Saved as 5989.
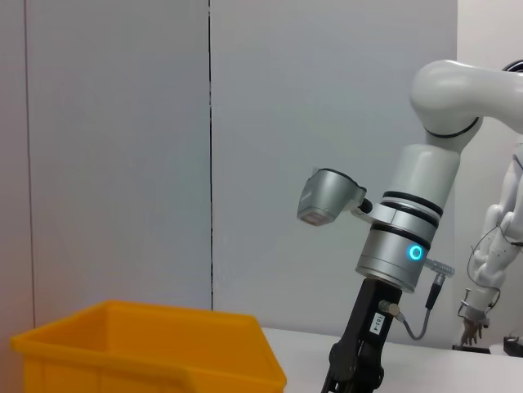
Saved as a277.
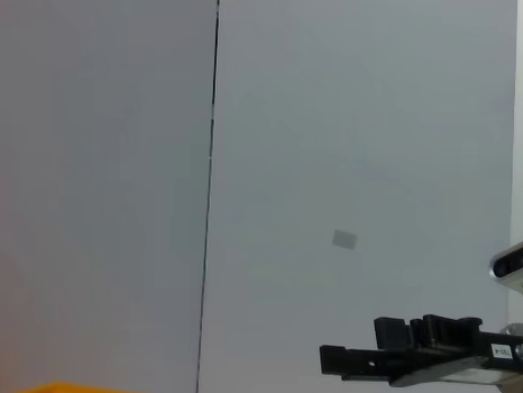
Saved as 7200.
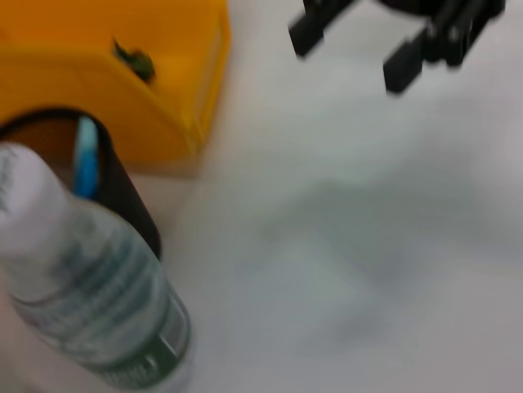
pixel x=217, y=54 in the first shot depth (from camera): 34.0 in
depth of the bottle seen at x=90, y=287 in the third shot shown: 7.5 in
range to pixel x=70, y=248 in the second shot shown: 27.5 in
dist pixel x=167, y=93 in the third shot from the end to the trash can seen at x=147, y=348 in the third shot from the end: 14.9 in
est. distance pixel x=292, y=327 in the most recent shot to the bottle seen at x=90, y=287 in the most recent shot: 5.5 in
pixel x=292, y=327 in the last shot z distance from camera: 11.5 in
